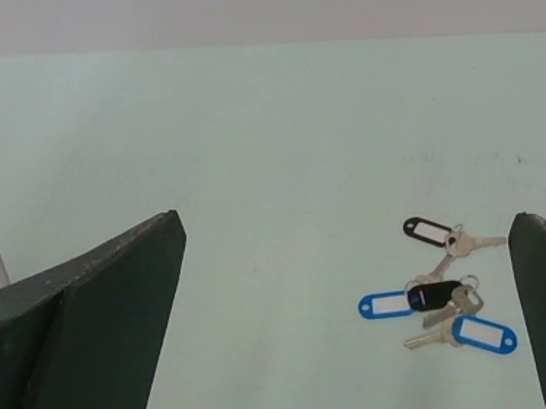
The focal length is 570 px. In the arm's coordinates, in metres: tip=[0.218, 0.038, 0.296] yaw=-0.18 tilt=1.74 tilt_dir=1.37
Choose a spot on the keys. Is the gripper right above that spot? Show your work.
Keys: at (449, 309)
Going straight down, the gripper lands: below the picture
Offset right in the picture ≈ 0.040 m
Offset up in the picture ≈ 0.158 m
Picture right, in the arm's axes = (cos(yaw), sin(yaw)) = (cos(-0.18), sin(-0.18)) = (0.984, -0.179)
Picture up, in the arm's axes = (-sin(yaw), cos(yaw)) = (0.179, 0.984)
Move = offset right · picture right + offset up · picture up = 0.040 · (0.984, -0.179) + 0.158 · (0.179, 0.984) = (0.068, 0.148) m
New position = tip + move = (0.218, 0.038) + (0.068, 0.148) = (0.286, 0.186) m
Length of the move = √(0.068² + 0.148²) = 0.163 m
Lined up (within 0.02 m)? 0.163 ≥ 0.02, so no
